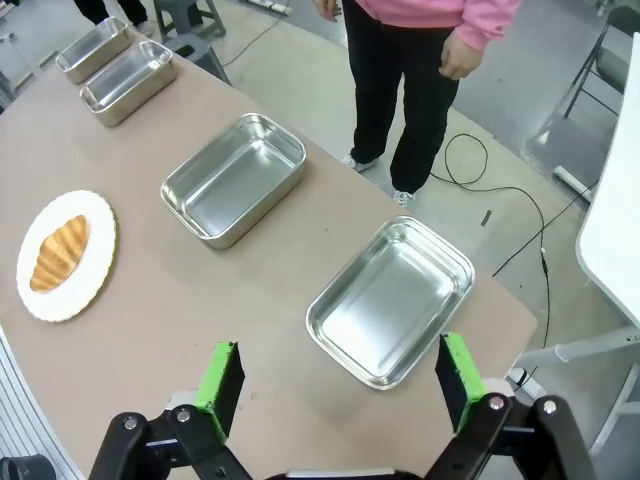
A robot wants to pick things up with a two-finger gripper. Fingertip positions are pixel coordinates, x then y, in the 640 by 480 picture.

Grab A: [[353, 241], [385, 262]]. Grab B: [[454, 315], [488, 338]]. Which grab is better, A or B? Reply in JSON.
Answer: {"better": "A", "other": "finger_hits_object"}

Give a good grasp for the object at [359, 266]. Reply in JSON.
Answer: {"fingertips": [[340, 258], [372, 274]]}

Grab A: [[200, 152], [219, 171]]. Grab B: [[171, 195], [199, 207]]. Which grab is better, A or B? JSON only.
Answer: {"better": "A", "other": "slips"}

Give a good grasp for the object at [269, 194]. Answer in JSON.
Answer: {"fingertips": [[256, 194], [280, 220]]}

